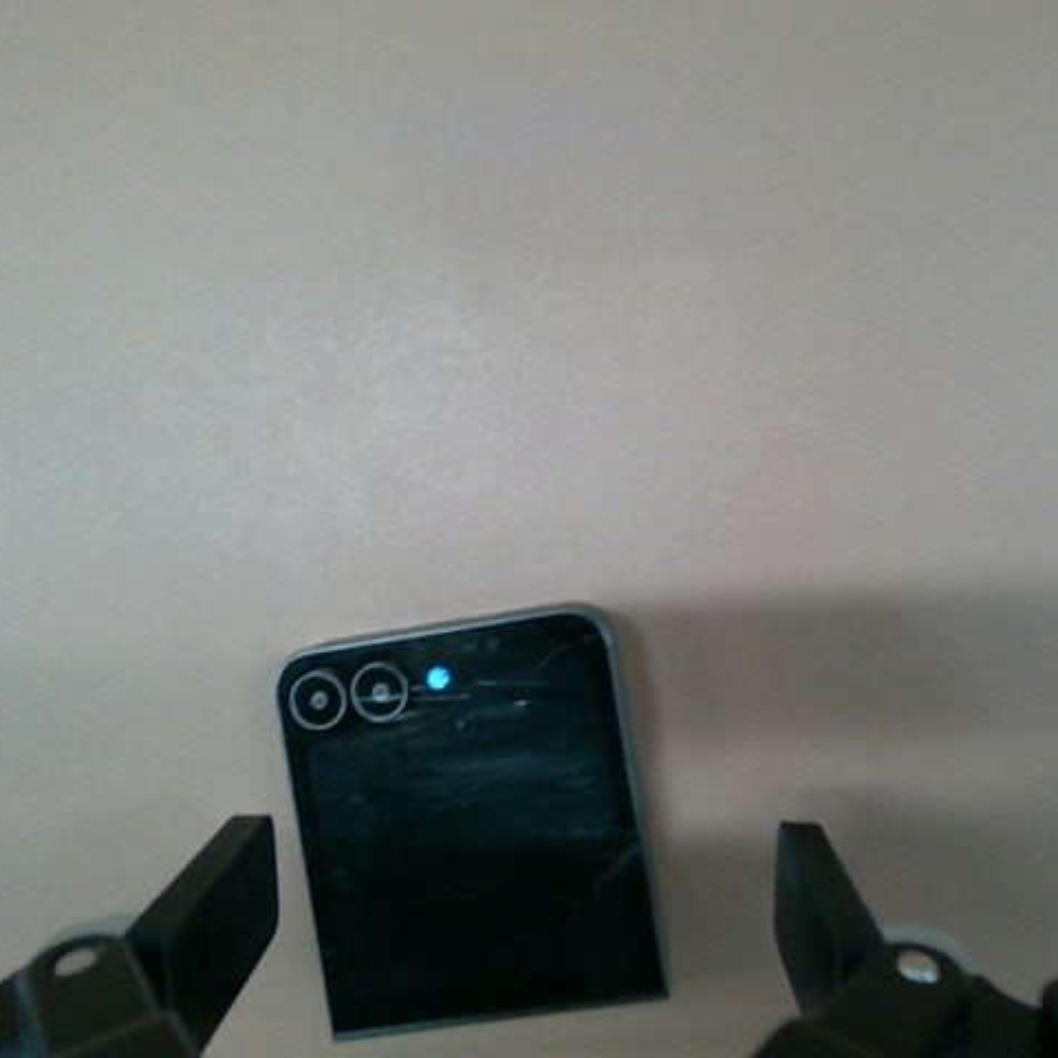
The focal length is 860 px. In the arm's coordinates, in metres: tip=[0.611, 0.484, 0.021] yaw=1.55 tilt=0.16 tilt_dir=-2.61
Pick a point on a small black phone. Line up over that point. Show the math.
Small black phone: at (472, 821)
Where the gripper would land: (543, 820)
Error right in the image ≈ -0.014 m
Error up in the image ≈ 0.000 m
Image right, in the arm's axes = (cos(yaw), sin(yaw)) = (cos(1.55), sin(1.55)) = (0.021, 1.000)
Image up, in the arm's axes = (-sin(yaw), cos(yaw)) = (-1.000, 0.021)
Move = error right × image right + error up × image up = -0.014 × (0.021, 1.000) + 0.000 × (-1.000, 0.021) = (0.000, -0.014) m
Target = tip + move = (0.611, 0.484) + (0.000, -0.014) = (0.611, 0.470) m
Distance to move = √(0.000² + (-0.014)²) = 0.014 m
Lined up to begin with (within 0.02 m)? 0.014 < 0.02, so yes
